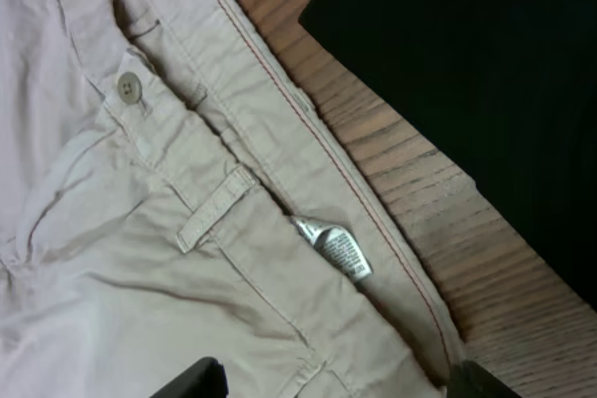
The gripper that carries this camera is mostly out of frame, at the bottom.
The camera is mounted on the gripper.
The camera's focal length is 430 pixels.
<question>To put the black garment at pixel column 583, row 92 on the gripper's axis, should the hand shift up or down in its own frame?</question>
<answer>up</answer>
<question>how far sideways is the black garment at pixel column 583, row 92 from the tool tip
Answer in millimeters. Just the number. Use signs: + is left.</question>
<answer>-87</answer>
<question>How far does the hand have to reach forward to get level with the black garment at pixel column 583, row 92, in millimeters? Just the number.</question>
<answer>86</answer>
